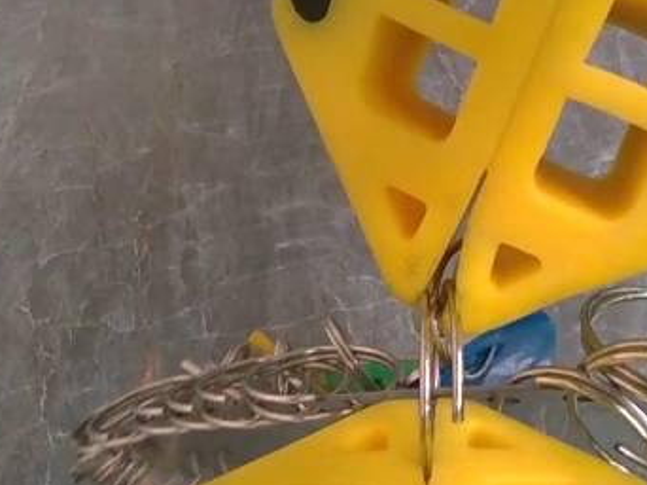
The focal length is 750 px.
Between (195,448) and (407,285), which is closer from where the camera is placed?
(407,285)

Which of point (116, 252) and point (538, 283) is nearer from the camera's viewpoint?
point (538, 283)

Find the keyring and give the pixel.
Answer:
(199, 400)

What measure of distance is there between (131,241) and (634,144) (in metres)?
0.210

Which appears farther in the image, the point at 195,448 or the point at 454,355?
the point at 195,448

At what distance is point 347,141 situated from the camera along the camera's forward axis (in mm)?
75

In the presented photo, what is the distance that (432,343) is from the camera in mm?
84

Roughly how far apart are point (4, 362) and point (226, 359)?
71 mm

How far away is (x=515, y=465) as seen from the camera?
0.075 m

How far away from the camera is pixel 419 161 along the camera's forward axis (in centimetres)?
7.3

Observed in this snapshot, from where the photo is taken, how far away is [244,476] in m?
0.076

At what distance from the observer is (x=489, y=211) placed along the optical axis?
7.3 centimetres

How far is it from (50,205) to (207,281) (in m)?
0.065

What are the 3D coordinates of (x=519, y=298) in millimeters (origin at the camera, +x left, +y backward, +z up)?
(-21, -78, -6)

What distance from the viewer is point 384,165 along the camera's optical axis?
0.075 metres

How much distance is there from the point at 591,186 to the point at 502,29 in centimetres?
2.2

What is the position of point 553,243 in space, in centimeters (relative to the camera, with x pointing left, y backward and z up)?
(-2.3, -7.2, 0.0)

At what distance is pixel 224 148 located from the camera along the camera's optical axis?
0.265 m
